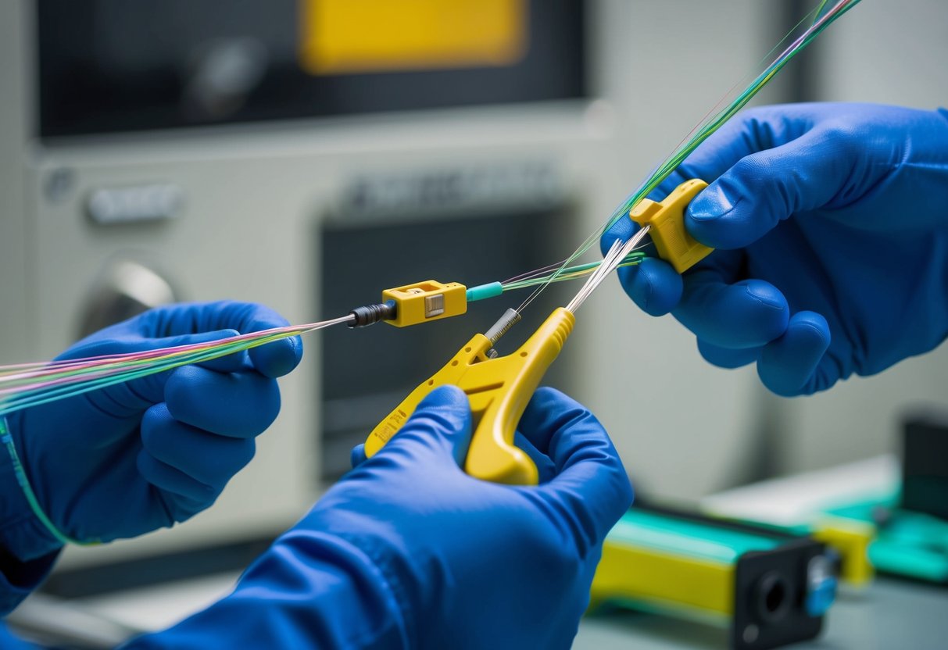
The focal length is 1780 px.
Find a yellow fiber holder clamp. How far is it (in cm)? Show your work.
Location: (490, 400)
Edge pixels: (367, 455), (574, 320)
Apparent span = √((574 − 367)² + (455 − 320)²) = 247 px
Actual span ≈ 13.0 cm
Depth = focal length × actual span ÷ apparent span = 1780 × 13.0 ÷ 247 = 93.7 cm
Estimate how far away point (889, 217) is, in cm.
108.5
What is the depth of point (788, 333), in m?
1.03
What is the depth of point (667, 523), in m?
1.26
